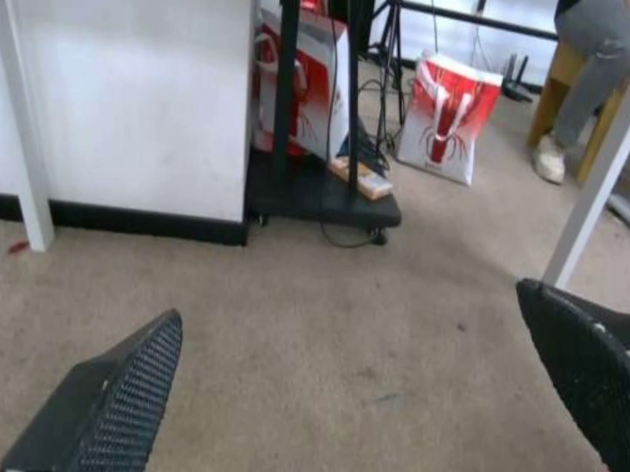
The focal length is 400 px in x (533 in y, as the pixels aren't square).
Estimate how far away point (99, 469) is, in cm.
7.8
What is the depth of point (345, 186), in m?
1.132
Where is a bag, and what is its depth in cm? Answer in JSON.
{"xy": [453, 98], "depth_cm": 140.2}
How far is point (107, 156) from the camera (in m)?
0.871
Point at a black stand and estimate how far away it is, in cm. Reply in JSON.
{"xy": [294, 188], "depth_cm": 107.9}
